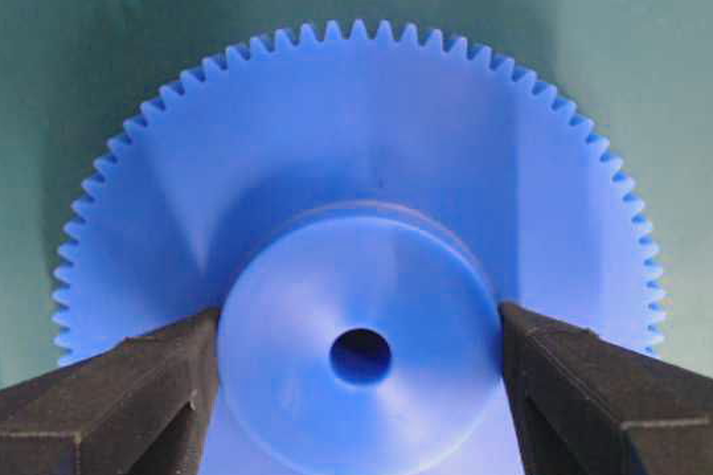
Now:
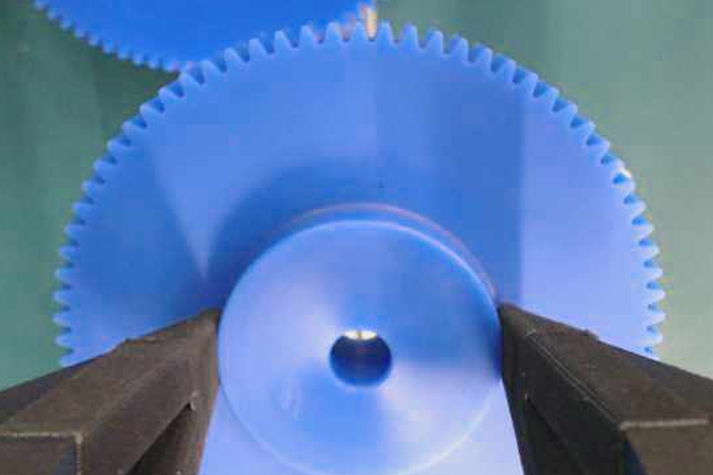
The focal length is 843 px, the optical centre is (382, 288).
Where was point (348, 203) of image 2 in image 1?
moved
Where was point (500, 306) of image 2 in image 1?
moved
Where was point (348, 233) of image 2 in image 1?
moved
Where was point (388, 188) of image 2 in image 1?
moved
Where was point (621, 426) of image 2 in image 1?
on the gripper
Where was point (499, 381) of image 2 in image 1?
moved
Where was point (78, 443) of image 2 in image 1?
on the gripper
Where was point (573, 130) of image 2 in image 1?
moved
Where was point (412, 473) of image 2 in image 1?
moved
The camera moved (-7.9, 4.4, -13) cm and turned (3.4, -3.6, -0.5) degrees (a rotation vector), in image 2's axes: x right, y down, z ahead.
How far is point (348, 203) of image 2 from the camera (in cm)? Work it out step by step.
Same point in image 1: it moved, so can't triangulate
Depth by eye ~ 16.1 cm
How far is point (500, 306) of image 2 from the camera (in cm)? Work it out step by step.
Same point in image 1: it moved, so can't triangulate
Depth by eye ~ 16.0 cm
